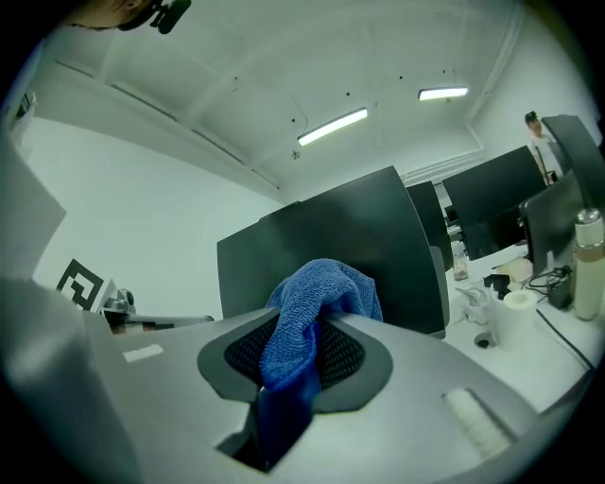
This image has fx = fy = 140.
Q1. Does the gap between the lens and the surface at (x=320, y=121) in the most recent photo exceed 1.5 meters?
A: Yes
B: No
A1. A

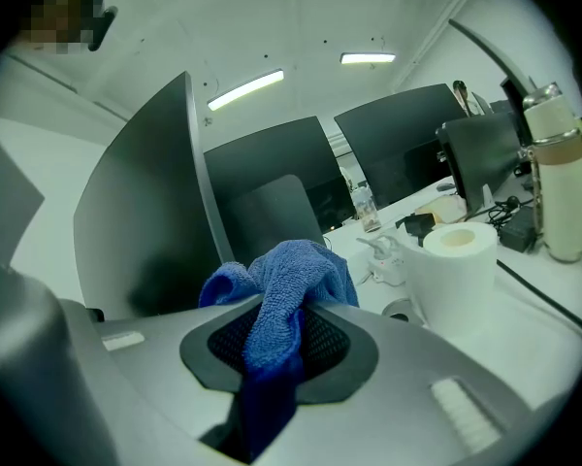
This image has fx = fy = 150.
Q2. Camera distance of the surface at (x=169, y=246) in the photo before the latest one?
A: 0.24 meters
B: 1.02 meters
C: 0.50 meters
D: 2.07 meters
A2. B

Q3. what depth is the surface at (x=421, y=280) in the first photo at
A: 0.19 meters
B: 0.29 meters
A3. A

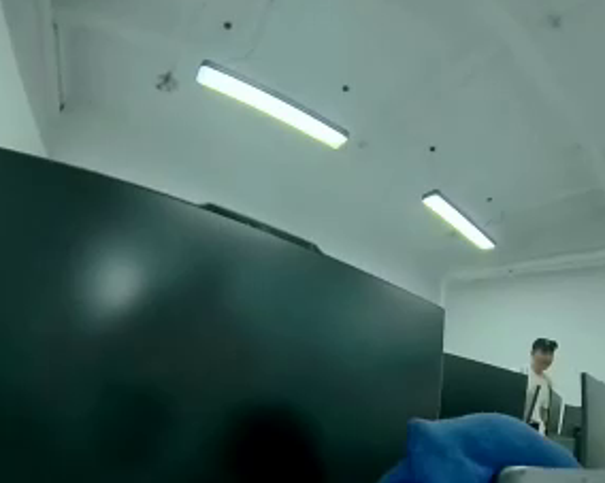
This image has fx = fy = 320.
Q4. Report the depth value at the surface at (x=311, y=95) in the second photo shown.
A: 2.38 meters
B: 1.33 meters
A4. A

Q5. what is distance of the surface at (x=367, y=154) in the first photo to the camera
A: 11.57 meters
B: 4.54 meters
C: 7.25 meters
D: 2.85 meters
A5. D

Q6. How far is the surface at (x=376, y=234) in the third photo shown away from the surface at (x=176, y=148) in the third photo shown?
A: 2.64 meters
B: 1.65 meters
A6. A

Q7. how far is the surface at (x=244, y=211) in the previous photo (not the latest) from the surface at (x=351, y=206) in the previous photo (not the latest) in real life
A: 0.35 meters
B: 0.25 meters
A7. A

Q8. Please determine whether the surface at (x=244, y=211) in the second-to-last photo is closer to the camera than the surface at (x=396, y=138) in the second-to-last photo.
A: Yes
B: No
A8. A

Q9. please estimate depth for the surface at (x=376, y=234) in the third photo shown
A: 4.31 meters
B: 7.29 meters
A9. A

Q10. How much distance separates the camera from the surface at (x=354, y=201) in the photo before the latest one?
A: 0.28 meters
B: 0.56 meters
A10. B

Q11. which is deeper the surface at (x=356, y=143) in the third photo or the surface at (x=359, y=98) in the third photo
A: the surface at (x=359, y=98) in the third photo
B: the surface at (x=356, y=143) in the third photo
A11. B

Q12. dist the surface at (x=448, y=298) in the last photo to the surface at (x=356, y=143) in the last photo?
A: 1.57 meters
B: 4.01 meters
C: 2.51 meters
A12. C

